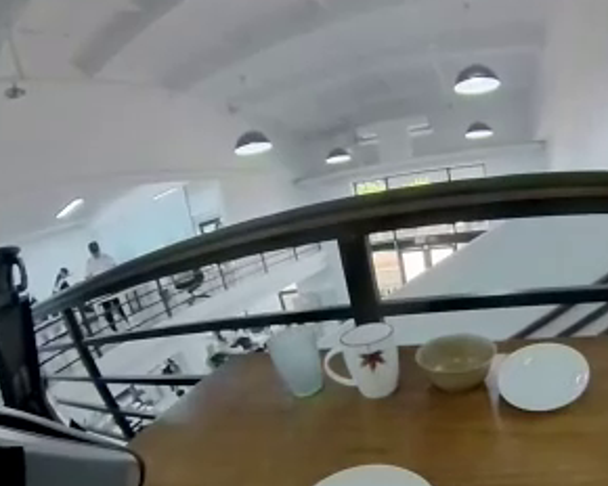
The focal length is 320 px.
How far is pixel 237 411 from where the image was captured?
503mm

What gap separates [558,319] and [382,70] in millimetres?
3929

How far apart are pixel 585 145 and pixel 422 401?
4.007 metres

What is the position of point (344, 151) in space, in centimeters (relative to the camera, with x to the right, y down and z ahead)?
(60.2, -148.6, 541.7)

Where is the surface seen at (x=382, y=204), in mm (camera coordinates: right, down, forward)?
(140, -75, 600)

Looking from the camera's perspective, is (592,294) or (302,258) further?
(302,258)

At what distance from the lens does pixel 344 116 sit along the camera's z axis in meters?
5.218

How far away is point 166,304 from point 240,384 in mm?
4405

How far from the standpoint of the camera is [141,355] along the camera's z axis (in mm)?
3844

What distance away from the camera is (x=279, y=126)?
558.6 centimetres

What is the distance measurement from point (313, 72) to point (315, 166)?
1865 mm

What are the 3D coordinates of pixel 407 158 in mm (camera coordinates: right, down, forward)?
(1578, -1434, 5163)

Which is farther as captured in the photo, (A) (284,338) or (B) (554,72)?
(B) (554,72)

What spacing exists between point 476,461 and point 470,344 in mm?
201

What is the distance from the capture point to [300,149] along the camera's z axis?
19.230 feet

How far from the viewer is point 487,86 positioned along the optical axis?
304.5 centimetres

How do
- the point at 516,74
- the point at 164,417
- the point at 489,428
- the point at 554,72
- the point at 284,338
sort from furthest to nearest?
the point at 516,74 > the point at 554,72 > the point at 164,417 > the point at 284,338 > the point at 489,428

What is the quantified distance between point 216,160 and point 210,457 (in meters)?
5.011

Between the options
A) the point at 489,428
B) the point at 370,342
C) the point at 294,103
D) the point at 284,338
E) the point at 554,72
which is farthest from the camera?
the point at 294,103

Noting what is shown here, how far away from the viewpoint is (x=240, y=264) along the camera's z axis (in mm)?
5048

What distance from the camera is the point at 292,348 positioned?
0.481m

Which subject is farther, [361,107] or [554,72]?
[361,107]

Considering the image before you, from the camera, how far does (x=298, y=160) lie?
5.858 metres
